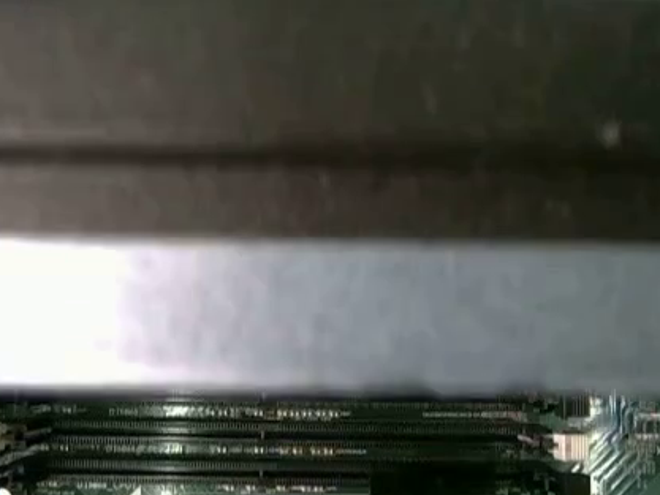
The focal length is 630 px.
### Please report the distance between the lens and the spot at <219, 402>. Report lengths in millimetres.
approx. 172 millimetres

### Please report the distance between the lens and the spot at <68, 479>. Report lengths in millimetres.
approx. 173 millimetres

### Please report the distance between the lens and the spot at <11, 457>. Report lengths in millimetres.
approx. 163 millimetres

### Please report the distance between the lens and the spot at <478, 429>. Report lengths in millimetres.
approx. 167 millimetres

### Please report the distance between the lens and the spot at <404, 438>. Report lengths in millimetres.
approx. 169 millimetres

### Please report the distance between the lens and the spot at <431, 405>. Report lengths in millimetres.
approx. 168 millimetres

